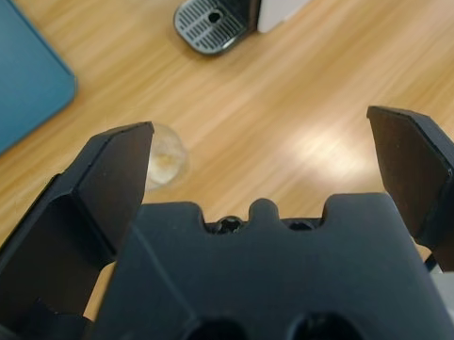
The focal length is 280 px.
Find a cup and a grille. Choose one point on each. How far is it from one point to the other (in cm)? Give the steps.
Cup: at (165, 155), depth ≈ 36.5 cm
Grille: at (207, 20), depth ≈ 37.6 cm
Offset across the image ≈ 19.0 cm
Depth offset = 37.6 - 36.5 = 1.1 cm
Distance = sqrt(offset across the image^2 + depth offset^2) = sqrt(19.0^2 + 1.1^2) = 19.0 cm
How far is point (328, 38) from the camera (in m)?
0.419
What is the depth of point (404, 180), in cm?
9.8
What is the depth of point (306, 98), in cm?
39.9
